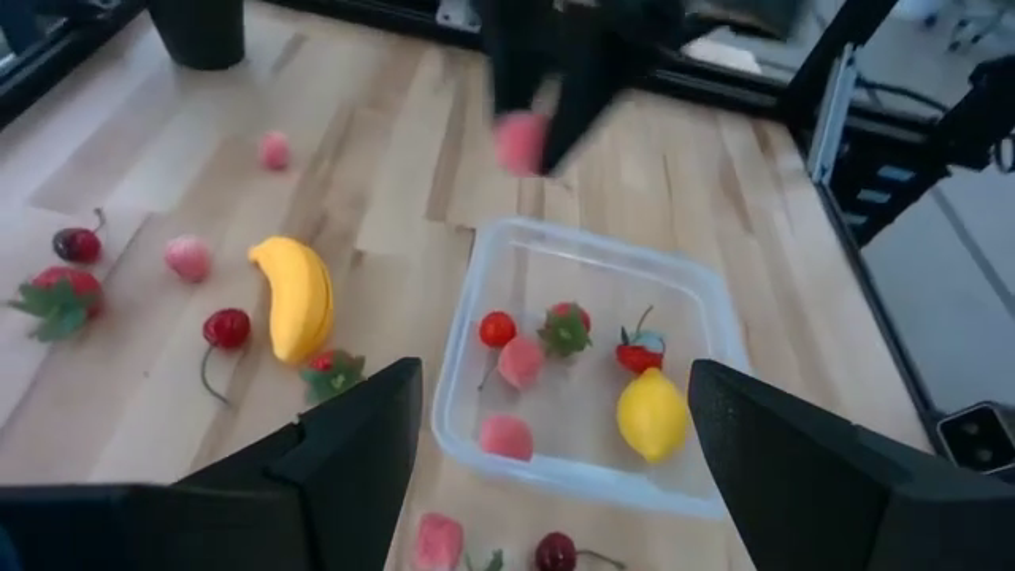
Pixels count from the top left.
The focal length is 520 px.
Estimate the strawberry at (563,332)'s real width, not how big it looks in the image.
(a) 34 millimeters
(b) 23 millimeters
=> (a) 34 millimeters
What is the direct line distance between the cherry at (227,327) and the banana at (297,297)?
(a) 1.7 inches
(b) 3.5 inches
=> (a) 1.7 inches
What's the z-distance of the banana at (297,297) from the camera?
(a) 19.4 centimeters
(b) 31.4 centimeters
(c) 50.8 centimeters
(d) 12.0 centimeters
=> (b) 31.4 centimeters
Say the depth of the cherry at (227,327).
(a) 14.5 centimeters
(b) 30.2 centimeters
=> (b) 30.2 centimeters
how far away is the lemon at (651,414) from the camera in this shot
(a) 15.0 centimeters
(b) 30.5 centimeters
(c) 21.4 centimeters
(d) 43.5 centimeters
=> (b) 30.5 centimeters
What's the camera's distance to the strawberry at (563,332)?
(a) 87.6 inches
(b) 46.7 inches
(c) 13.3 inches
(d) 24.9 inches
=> (c) 13.3 inches
